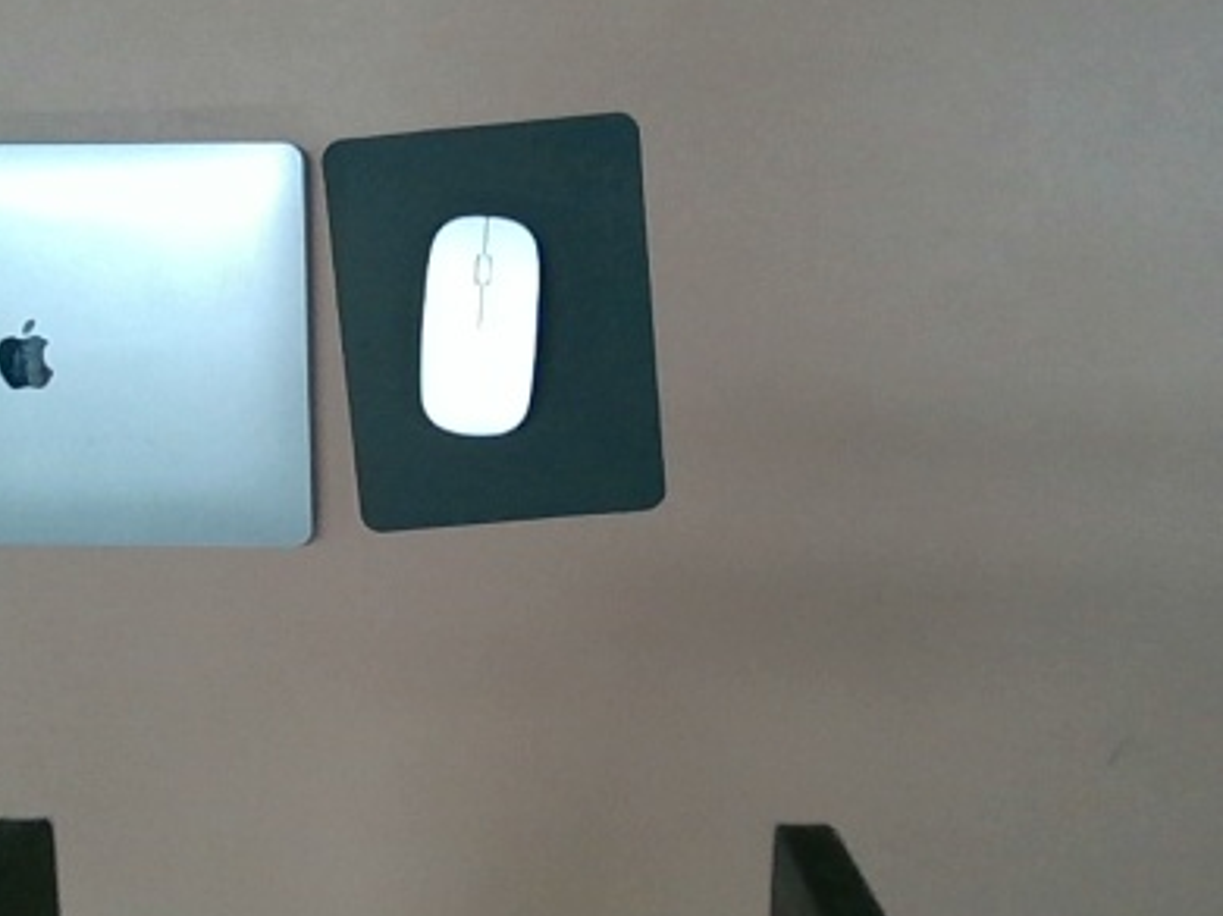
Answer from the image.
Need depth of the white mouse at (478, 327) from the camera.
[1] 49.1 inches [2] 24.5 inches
2
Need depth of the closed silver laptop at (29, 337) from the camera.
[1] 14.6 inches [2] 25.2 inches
2
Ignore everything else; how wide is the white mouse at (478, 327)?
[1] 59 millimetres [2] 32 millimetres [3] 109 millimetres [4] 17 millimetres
1
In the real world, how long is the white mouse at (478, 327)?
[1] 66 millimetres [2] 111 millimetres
2
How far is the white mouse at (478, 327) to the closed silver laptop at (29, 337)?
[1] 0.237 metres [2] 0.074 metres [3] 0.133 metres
1
